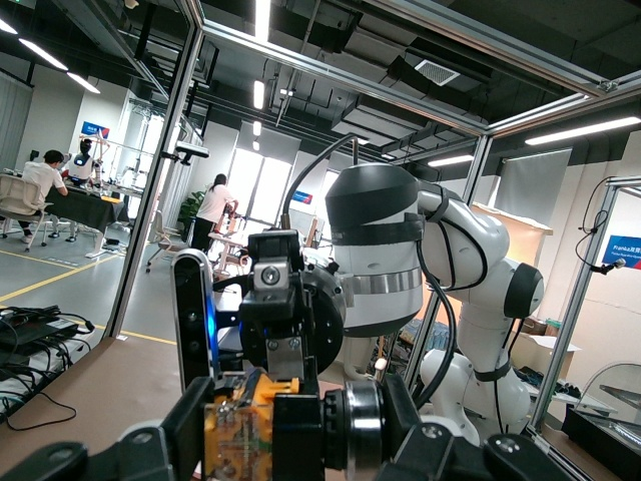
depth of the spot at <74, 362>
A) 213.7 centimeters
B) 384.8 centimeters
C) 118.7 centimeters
C
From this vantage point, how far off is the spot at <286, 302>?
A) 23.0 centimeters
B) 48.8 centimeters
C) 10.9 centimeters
A
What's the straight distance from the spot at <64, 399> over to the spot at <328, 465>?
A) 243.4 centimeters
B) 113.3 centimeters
B
